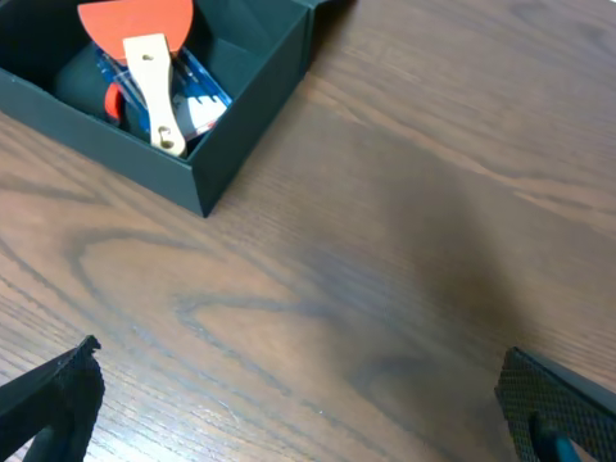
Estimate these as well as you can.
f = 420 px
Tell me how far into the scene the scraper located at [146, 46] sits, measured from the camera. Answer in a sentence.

The distance from the camera to the scraper located at [146, 46] is 33.0 centimetres.

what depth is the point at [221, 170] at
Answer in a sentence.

Relative to the camera, the point at [221, 170] sits at a depth of 31.7 centimetres.

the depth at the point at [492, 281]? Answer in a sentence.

Measured from the camera, the point at [492, 281] is 34.5 centimetres away.

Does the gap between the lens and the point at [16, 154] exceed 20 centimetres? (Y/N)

Y

